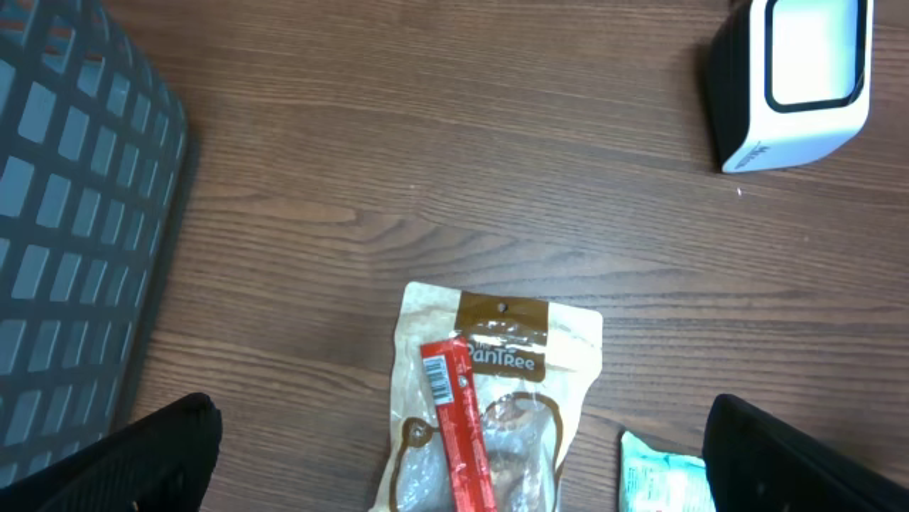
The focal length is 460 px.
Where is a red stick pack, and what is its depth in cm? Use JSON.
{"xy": [446, 356], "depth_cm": 32.5}
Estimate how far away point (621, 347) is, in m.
0.36
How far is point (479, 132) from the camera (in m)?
0.39
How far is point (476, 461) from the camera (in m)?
0.31
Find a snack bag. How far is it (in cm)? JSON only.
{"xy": [534, 339], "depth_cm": 34.1}
